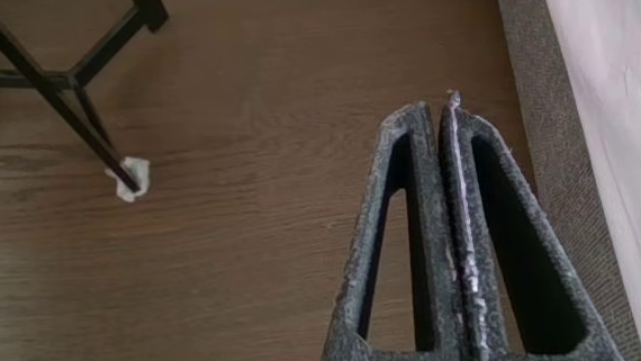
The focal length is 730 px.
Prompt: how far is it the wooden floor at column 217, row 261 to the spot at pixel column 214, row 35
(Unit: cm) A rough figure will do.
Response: I get 29 centimetres.

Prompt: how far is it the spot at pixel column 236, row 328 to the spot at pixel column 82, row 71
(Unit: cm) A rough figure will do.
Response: I get 33 centimetres.

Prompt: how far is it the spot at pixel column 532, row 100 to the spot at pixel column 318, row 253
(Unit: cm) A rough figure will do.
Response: I get 29 centimetres.

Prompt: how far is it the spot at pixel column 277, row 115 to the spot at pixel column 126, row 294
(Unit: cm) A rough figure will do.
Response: I get 27 centimetres.

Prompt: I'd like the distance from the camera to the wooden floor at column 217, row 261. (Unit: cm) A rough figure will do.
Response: I'd say 82 centimetres.

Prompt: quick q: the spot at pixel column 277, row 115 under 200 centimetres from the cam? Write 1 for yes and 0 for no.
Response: 1

